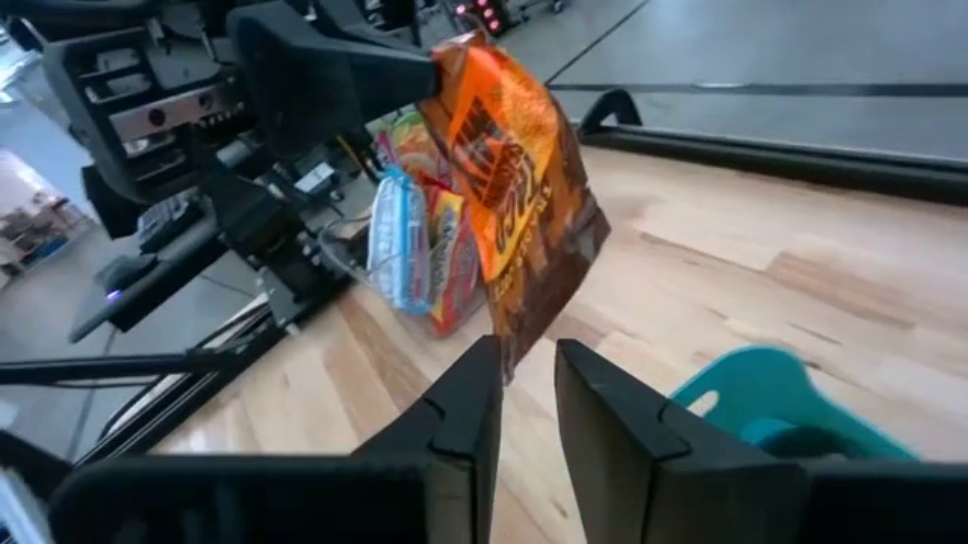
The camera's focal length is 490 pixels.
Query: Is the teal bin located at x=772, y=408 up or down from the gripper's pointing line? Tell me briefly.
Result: The gripper should go down.
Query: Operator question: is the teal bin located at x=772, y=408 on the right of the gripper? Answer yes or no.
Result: yes
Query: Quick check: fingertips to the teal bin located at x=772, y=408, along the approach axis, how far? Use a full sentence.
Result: Depth-wise, along the approach, the teal bin located at x=772, y=408 lies in front of the fingers by 11.8 centimetres.
